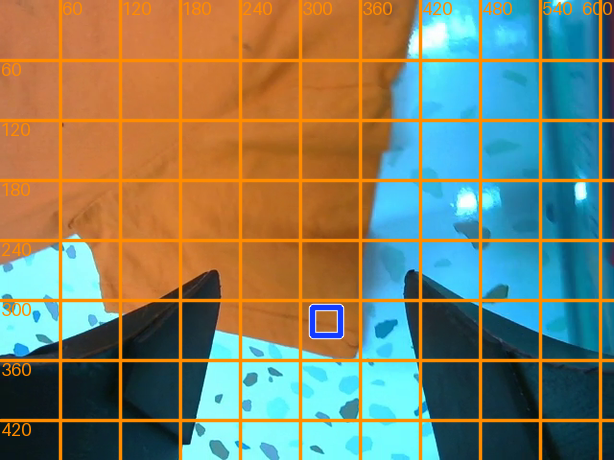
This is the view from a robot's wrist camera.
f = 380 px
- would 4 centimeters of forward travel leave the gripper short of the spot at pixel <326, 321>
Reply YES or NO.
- NO
